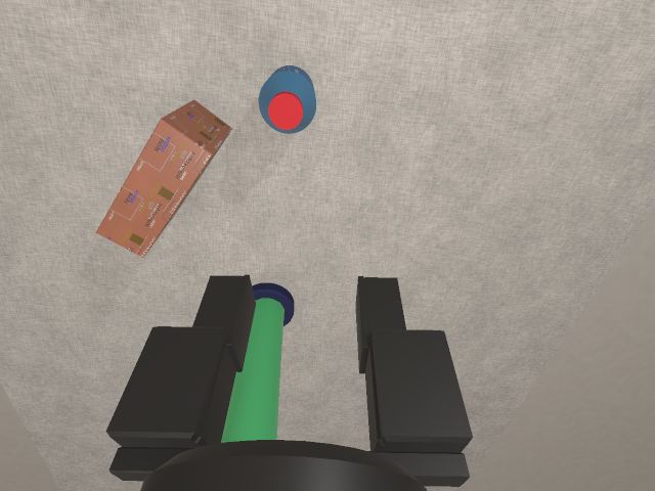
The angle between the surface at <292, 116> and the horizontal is 0 deg.
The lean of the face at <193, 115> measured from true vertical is 0 deg.
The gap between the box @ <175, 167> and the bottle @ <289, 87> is 6 centimetres.
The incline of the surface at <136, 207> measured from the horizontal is 0 deg.
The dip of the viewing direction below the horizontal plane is 59 deg.
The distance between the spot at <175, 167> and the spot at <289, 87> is 14 centimetres.
